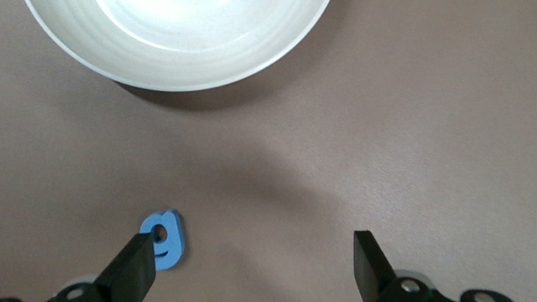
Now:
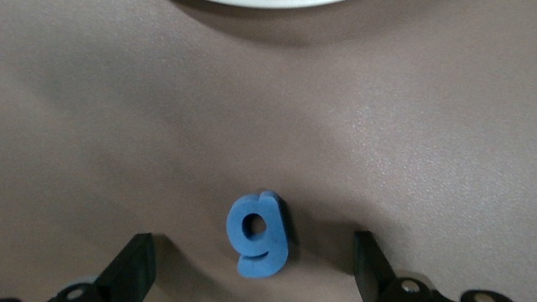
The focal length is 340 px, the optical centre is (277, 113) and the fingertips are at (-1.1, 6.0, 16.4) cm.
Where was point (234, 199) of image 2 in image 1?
[147, 213]
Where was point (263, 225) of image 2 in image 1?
[165, 232]
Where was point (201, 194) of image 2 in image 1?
[124, 209]
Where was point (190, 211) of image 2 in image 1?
[116, 222]
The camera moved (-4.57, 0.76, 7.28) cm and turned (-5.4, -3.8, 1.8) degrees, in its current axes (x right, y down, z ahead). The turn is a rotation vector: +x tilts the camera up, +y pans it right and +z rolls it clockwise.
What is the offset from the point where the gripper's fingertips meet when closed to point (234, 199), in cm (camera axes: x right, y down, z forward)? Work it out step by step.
Same point in image 1: (147, 213)
Lens distortion: small
With the camera's turn undone = (147, 213) rotated by (5.4, 3.8, -1.8) degrees = (177, 181)
Shift in x = 177 − 234 = -57 px
Pixels from centre = 177 − 277 = -100 px
Depth = (focal length × move right − pixels from centre × move ahead) / shift = (340 × (-4.57) − (-100) × 7.28) / (-57) = (-1553.8 − (-728)) / (-57) = -825.8 / (-57) = 14.5 cm
Right of the camera = (x − centre x) × depth / focal length = (234 − 277) × 14.5 / 340 = -1.8 cm
Down from the camera = (y − centre y) × depth / focal length = (199 − 113) × 14.5 / 340 = 3.7 cm
Offset = (right, down, depth) − fingertips = (-1.8, 3.7, 14.5) − (-1.1, 6.0, 16.4) = (-0.7, -2.3, -1.9) cm
Is that point where the fingertips would close? no
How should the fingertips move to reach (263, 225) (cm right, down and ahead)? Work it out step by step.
Same point in image 1: (165, 232)
Lens distortion: small
With the camera's turn undone = (165, 232) rotated by (5.4, 3.8, -1.8) degrees = (195, 198)
Shift in x = 195 − 263 = -68 px
Pixels from centre = 195 − 277 = -82 px
Depth = (focal length × move right − pixels from centre × move ahead) / shift = (340 × (-4.57) − (-82) × 7.28) / (-68) = (-1553.8 − (-596.96)) / (-68) = -956.84 / (-68) = 14.1 cm
Right of the camera = (x − centre x) × depth / focal length = (263 − 277) × 14.1 / 340 = -0.6 cm
Down from the camera = (y − centre y) × depth / focal length = (225 − 113) × 14.1 / 340 = 4.6 cm
Offset = (right, down, depth) − fingertips = (-0.6, 4.6, 14.1) − (-1.1, 6.0, 16.4) = (0.5, -1.4, -2.3) cm
Is that point where the fingertips would close? maybe
